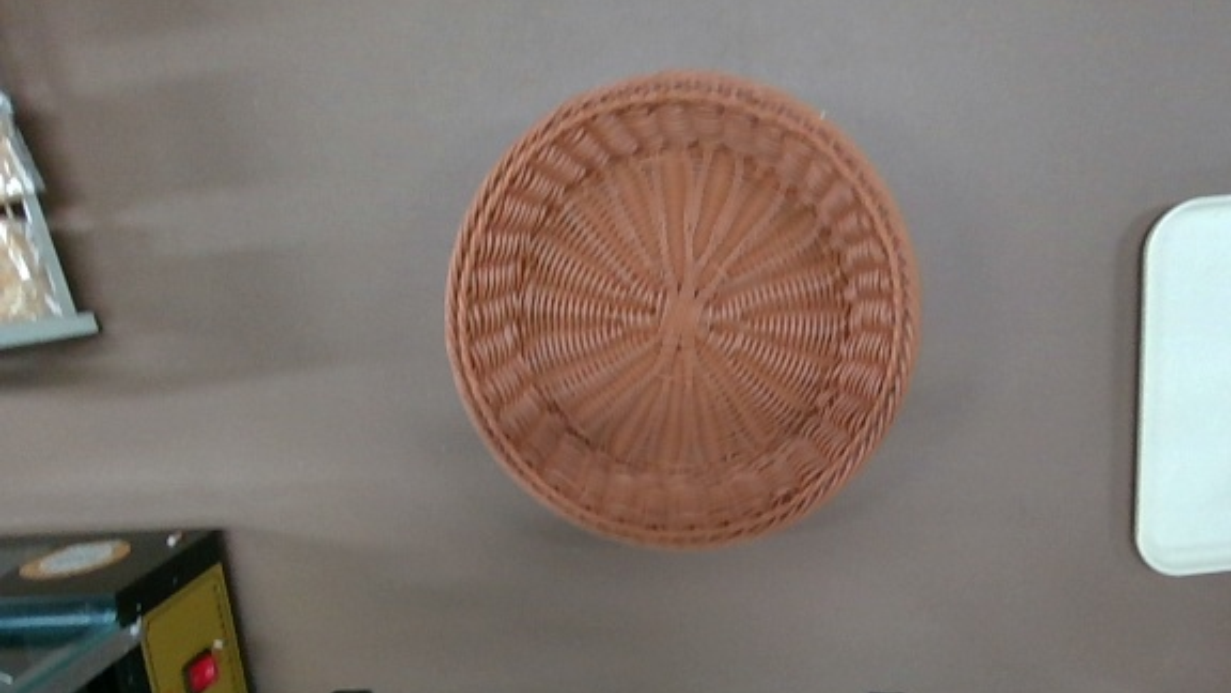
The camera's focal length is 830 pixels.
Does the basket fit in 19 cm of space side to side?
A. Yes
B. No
B

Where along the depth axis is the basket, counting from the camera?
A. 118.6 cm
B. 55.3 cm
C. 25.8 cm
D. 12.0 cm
B

